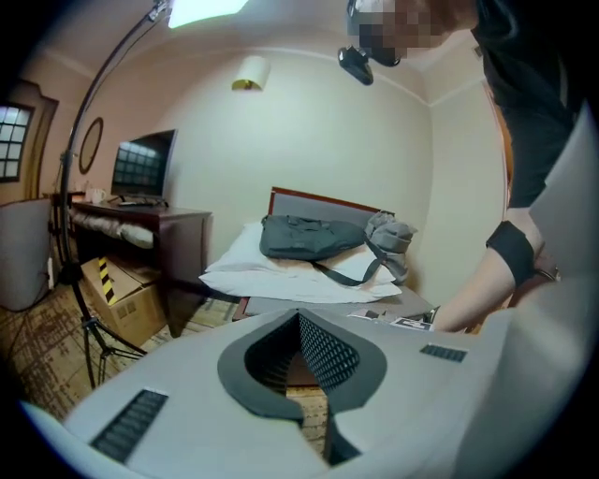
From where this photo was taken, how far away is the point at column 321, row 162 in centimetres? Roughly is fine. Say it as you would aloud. Eighty-five centimetres.
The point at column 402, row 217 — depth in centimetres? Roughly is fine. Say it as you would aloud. Ninety-seven centimetres.
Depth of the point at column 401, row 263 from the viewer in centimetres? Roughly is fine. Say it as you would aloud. Sixty-six centimetres.
